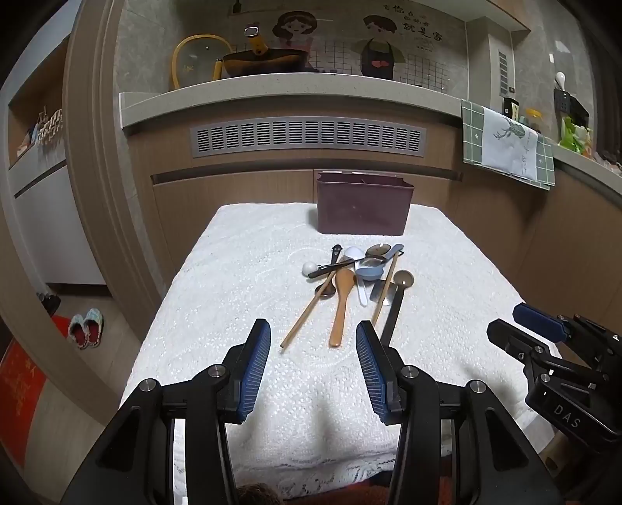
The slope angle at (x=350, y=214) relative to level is 89 degrees.
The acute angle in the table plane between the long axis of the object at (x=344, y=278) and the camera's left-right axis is 82 degrees.
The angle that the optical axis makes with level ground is 32 degrees.
